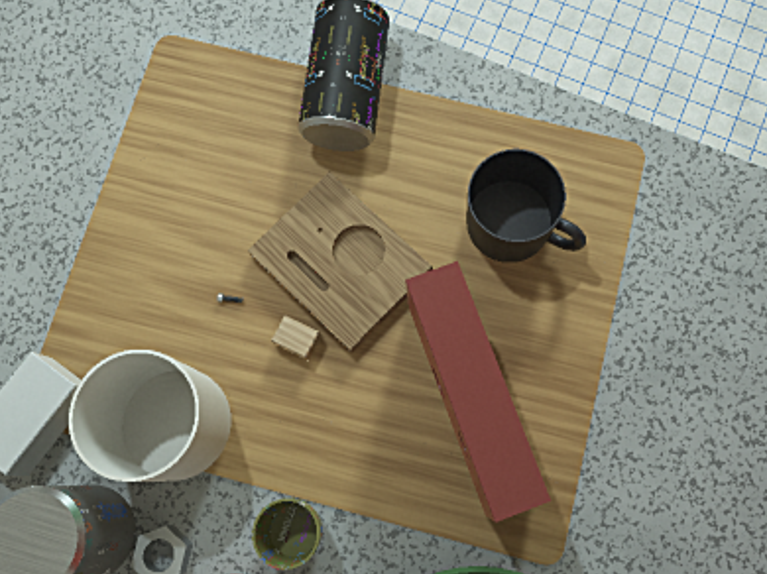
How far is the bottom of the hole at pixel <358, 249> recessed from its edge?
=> approx. 8 mm
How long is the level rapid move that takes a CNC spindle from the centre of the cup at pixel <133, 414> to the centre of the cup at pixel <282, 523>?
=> approx. 133 mm
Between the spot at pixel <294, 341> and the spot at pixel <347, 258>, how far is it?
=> approx. 85 mm
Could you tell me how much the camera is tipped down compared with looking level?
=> approx. 77°
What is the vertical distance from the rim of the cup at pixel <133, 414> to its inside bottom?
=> approx. 100 mm
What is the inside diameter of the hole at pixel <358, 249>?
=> approx. 45 mm
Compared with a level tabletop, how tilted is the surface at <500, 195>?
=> approx. 1°
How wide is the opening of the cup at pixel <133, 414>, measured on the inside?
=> approx. 88 mm
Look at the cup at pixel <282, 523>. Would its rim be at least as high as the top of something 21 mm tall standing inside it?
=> yes
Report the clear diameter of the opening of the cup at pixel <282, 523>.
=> approx. 46 mm
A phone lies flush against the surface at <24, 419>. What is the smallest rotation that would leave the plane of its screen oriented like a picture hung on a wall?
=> approx. 90°
